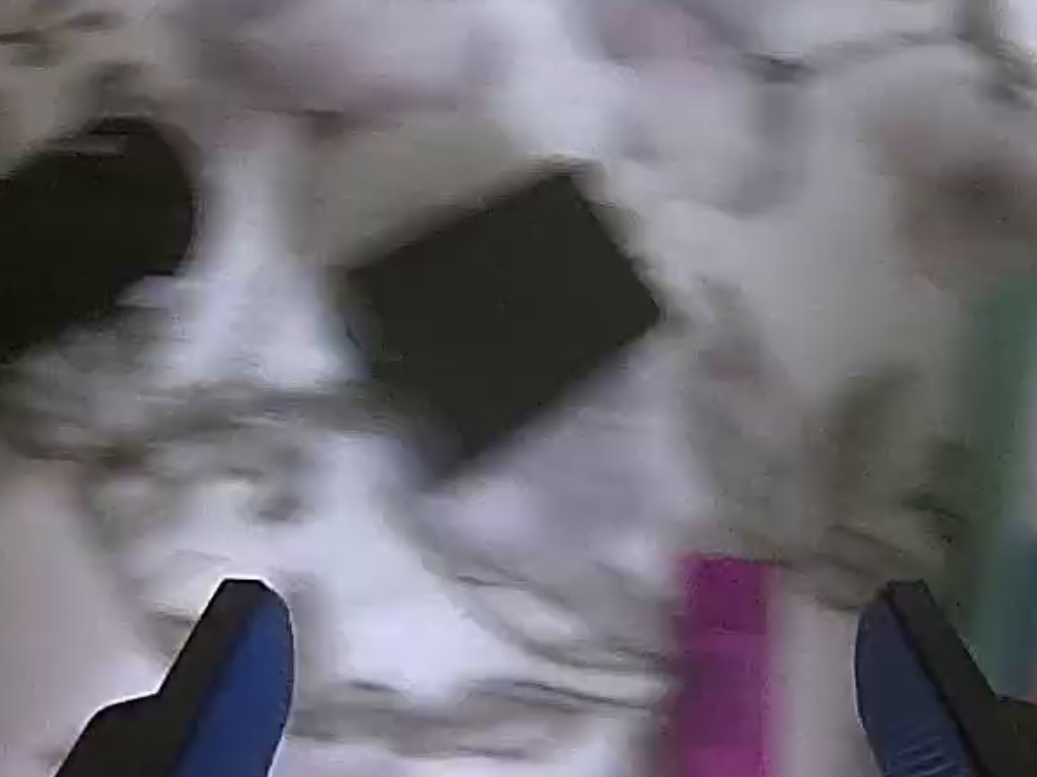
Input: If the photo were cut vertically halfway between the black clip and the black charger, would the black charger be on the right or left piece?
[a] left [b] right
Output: b
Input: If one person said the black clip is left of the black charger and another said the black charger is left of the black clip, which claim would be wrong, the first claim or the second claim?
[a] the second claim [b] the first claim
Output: a
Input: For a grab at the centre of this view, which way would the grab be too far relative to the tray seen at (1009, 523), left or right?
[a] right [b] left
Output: b
